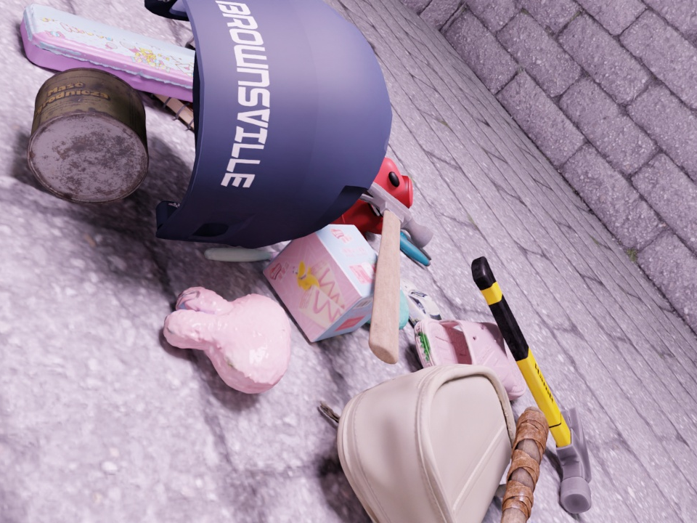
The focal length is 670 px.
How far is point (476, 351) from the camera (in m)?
0.794
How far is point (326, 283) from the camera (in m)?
0.655
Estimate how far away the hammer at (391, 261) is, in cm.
69.5
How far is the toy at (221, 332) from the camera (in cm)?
55.0
